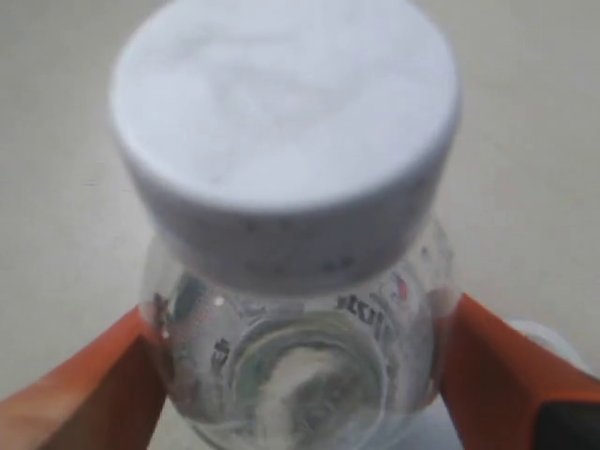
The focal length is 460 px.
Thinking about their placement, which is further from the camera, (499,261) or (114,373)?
(499,261)

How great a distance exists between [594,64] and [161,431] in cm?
34.0

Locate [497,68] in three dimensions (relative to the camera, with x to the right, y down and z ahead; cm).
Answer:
(12.8, -8.9, 30.1)

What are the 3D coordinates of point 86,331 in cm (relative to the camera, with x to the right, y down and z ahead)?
(-13.3, 7.9, 29.3)

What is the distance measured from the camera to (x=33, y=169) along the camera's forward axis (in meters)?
0.356

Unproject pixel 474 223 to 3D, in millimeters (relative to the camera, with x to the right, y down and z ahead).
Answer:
(102, 10, 268)

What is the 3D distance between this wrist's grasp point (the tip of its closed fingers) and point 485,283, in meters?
0.169

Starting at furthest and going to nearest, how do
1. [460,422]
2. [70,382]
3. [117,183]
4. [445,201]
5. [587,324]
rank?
[117,183], [445,201], [587,324], [460,422], [70,382]

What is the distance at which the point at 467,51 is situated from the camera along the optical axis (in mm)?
311

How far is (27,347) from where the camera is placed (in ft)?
0.983

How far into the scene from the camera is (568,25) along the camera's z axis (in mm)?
305

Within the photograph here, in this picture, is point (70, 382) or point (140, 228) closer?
point (70, 382)

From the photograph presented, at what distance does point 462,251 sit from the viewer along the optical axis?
26.4 cm

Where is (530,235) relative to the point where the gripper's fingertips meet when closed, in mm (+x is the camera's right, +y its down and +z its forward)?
(128, -17, 140)

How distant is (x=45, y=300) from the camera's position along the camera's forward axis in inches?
12.17

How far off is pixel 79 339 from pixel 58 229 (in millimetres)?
83

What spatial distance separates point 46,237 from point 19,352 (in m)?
0.077

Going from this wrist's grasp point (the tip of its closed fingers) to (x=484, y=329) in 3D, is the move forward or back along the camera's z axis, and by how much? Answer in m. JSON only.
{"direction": "back", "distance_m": 0.026}

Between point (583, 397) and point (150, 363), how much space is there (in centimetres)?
8.4

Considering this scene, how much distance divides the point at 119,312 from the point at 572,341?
0.258 meters

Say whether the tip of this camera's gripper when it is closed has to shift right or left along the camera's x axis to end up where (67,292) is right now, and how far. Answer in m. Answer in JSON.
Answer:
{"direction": "left", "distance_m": 0.154}

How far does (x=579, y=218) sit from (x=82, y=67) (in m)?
0.378

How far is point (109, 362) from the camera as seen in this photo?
0.087 m

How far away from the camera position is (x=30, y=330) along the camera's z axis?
0.996 ft

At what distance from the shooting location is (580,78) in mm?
289

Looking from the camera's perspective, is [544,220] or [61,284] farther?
[61,284]

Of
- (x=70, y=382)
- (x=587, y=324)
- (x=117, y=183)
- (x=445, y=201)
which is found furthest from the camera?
(x=117, y=183)
